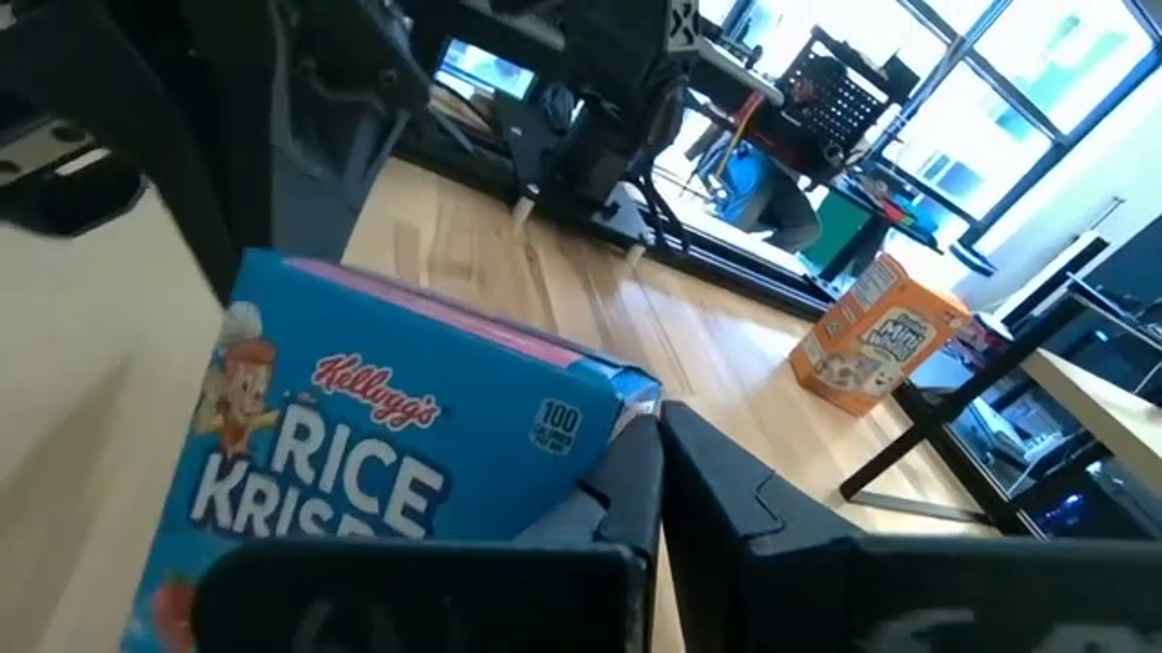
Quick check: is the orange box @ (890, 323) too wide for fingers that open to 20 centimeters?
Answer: No.
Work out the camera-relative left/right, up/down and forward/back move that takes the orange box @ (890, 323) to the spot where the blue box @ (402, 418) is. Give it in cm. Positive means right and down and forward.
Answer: -26.8, +1.8, -36.2
